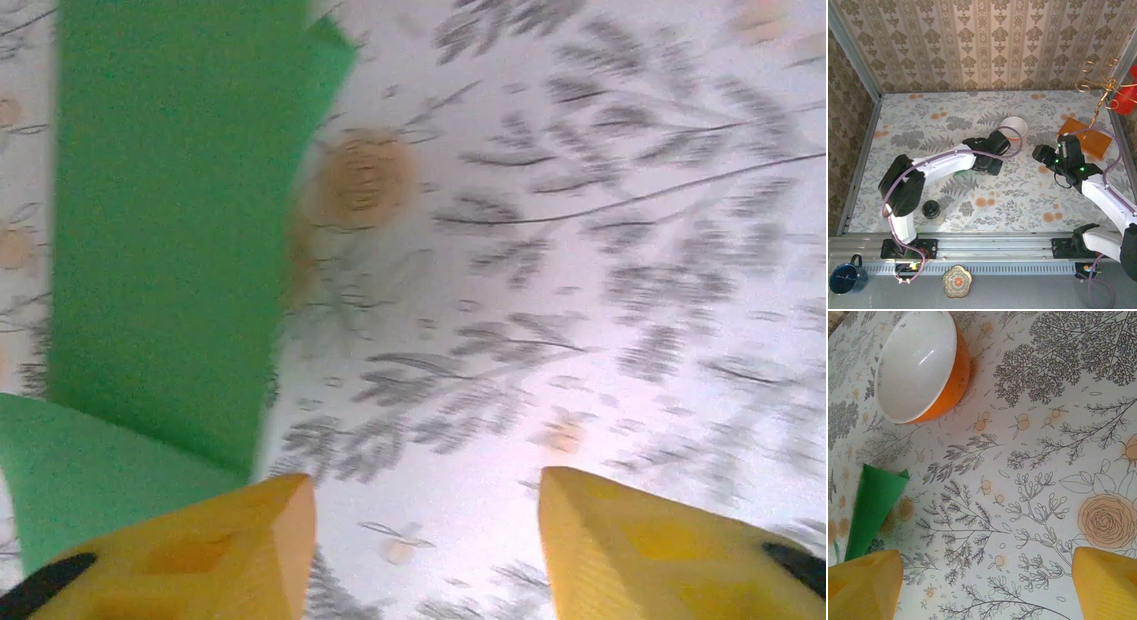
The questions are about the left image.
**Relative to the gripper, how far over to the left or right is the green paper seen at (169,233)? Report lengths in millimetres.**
Left 79 millimeters.

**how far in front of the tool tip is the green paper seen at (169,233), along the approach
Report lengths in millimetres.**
80 millimeters.

